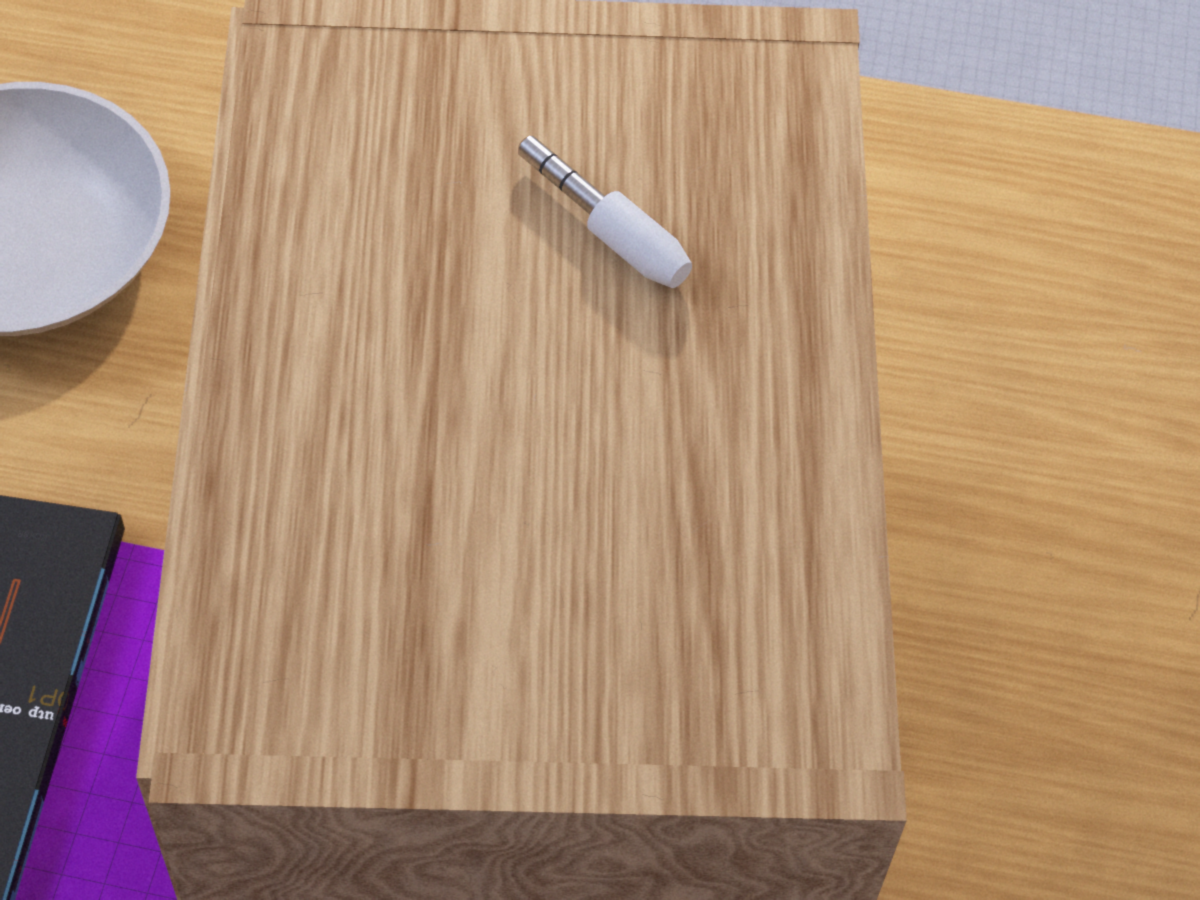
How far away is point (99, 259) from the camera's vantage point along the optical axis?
0.864m

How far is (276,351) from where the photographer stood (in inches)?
22.96

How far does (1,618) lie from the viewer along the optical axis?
77.7cm

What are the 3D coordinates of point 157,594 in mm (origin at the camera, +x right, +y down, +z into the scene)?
(-150, 49, 796)

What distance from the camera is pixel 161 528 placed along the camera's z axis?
811 millimetres

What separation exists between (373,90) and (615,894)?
222 millimetres

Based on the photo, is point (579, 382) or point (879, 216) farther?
point (879, 216)

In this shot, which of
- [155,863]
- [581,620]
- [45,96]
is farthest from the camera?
[45,96]

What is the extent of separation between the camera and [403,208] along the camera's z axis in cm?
60.8

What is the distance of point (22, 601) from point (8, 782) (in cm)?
6.5

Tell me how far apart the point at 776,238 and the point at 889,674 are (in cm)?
12.6

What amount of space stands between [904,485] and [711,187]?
0.243 metres

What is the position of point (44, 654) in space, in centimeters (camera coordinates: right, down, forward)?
(-18.3, 6.7, 77.1)

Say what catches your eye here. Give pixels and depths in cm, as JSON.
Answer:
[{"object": "plug", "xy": [614, 219], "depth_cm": 59.3}]

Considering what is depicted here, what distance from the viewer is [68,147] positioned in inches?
34.71

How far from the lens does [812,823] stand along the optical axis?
0.525 meters

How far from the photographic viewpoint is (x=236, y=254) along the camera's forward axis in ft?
1.962

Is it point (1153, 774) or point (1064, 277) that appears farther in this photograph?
point (1064, 277)
